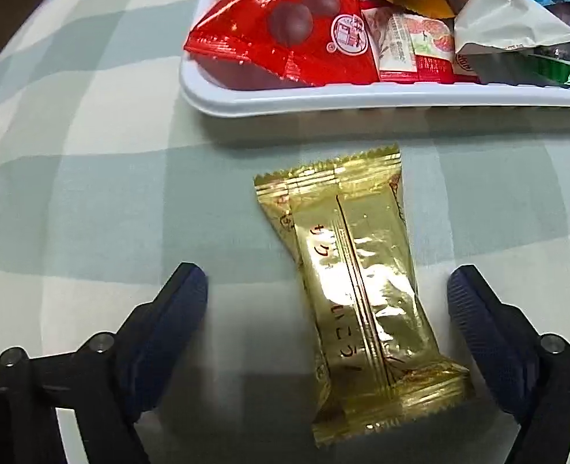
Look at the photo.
Camera distance of the surface at (542, 59)?
(A) 8 cm (B) 13 cm
(B) 13 cm
What's the z-distance of the gold snack packet at (361, 296) from the camera?
(A) 1 cm (B) 5 cm (C) 11 cm (D) 3 cm
(C) 11 cm
So how far away from us is the white tray at (425, 100) in this picture?
(A) 7 cm (B) 12 cm (C) 33 cm (D) 20 cm
(B) 12 cm
Need depth of the surface at (418, 328) from the camera.
(A) 5 cm (B) 11 cm
(B) 11 cm
Determine the distance from the gold snack packet at (361, 296) to the white tray at (425, 100).
(A) 7 cm (B) 4 cm
(A) 7 cm
